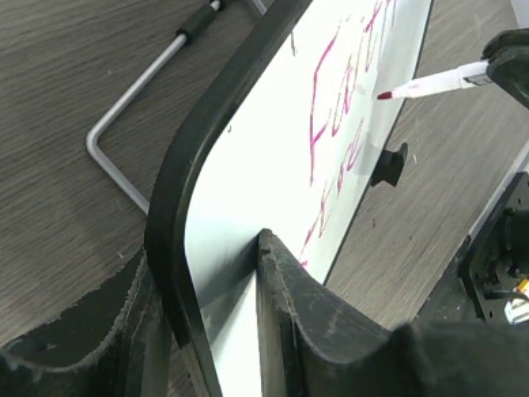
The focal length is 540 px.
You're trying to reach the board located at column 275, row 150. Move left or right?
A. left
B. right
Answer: B
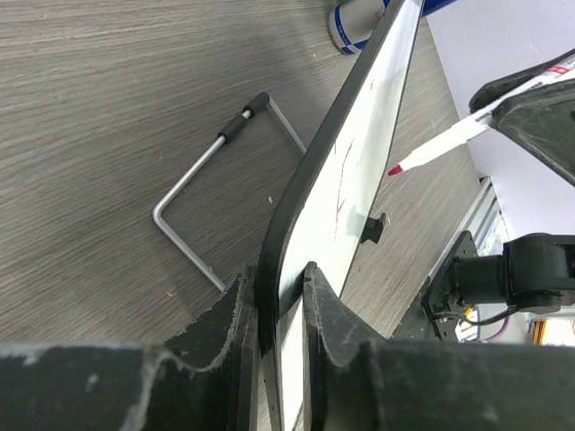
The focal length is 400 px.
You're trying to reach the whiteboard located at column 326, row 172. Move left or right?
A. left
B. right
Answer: B
